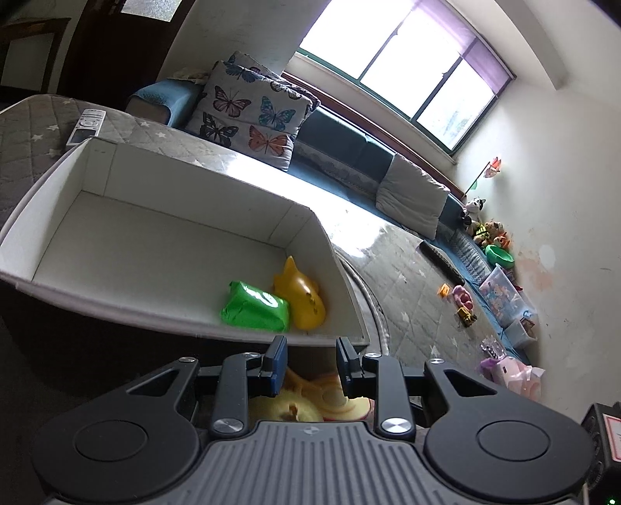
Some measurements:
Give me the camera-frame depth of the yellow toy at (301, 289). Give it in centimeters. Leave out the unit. 28.1
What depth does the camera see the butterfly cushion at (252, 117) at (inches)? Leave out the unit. 55.1
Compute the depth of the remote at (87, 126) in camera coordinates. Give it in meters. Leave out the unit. 0.303
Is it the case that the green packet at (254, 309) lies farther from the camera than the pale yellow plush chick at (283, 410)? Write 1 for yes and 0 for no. 1
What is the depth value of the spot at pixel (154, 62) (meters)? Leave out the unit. 1.364
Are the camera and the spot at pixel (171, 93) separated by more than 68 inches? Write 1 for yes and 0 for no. 0
